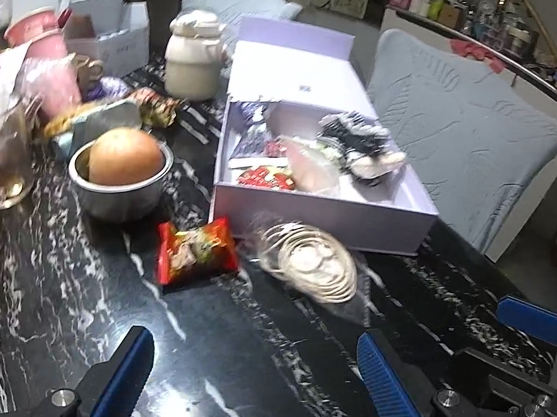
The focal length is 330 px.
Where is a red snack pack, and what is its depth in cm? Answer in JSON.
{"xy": [197, 251], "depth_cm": 25.6}
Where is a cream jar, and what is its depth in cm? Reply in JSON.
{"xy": [195, 60], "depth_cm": 45.8}
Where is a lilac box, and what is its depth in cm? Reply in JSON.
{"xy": [322, 215], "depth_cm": 29.2}
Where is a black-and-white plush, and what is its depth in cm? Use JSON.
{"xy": [361, 144], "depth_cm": 35.5}
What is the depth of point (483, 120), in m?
0.505
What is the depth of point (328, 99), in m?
0.451
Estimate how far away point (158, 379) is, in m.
0.205
